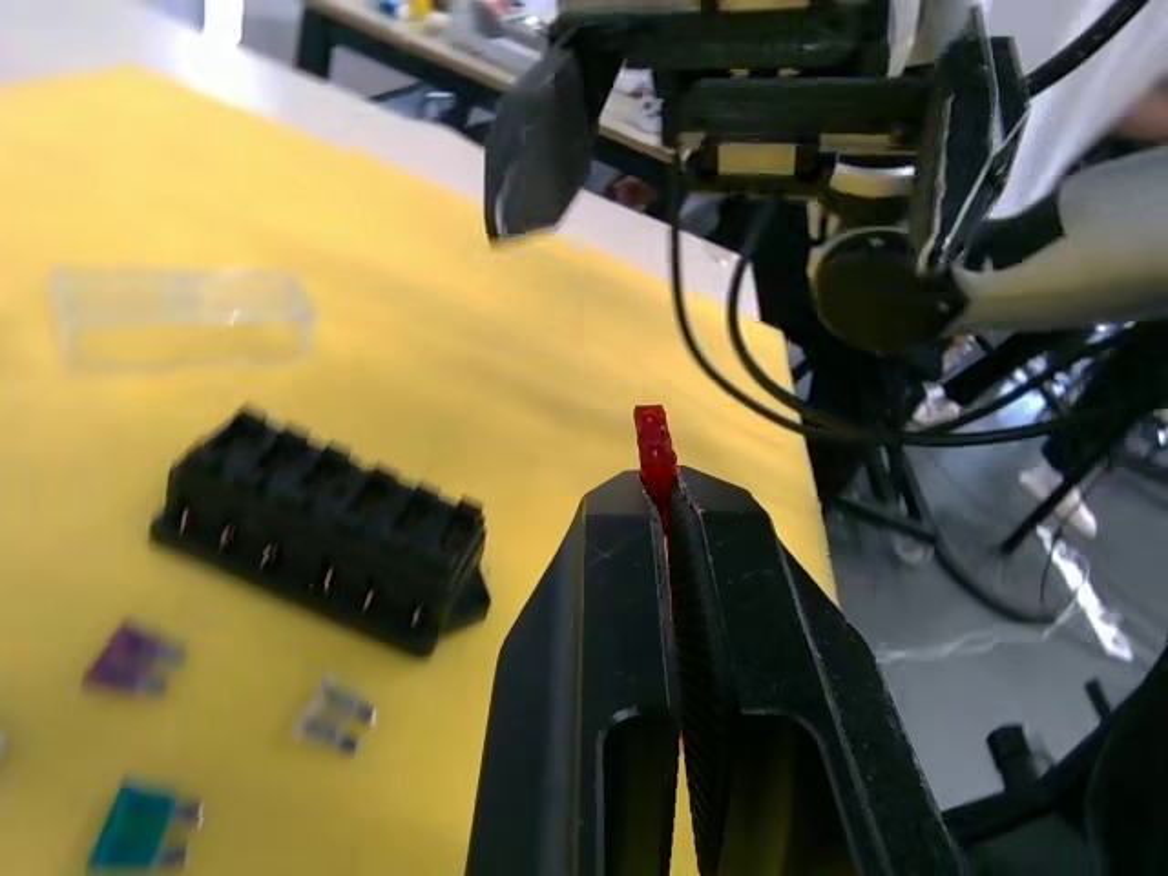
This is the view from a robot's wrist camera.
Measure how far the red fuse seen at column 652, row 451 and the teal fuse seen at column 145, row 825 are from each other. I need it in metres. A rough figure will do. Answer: roughly 0.16 metres
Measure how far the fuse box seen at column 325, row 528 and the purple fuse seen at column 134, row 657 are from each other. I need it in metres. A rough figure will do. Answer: roughly 0.06 metres
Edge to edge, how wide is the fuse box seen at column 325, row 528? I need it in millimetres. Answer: About 48 millimetres, judging by the image.
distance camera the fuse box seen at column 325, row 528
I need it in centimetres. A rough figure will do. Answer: I'd estimate 22 centimetres.
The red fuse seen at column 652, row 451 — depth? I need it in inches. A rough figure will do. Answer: Estimated at 4 inches.
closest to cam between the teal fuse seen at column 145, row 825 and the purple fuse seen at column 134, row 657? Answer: The teal fuse sits closer.
